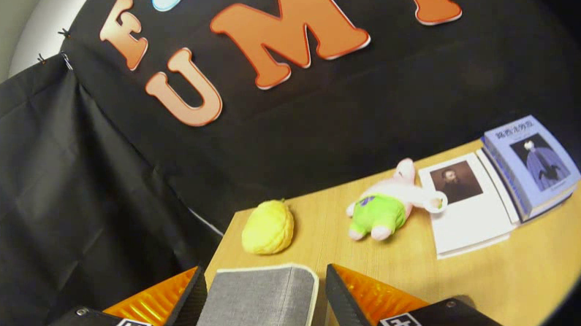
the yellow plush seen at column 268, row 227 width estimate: 14 centimeters
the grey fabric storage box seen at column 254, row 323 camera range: 30 centimeters
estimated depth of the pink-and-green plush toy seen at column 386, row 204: 44 centimeters
